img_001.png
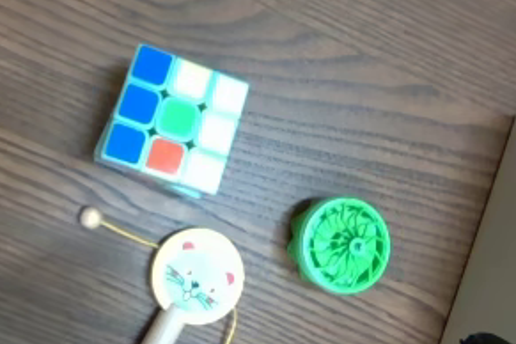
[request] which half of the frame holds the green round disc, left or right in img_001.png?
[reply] right
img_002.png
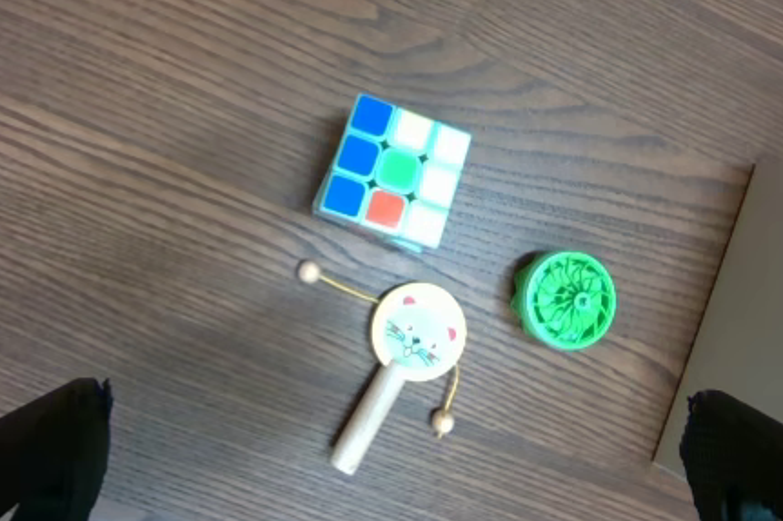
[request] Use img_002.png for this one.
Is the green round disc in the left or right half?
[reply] right
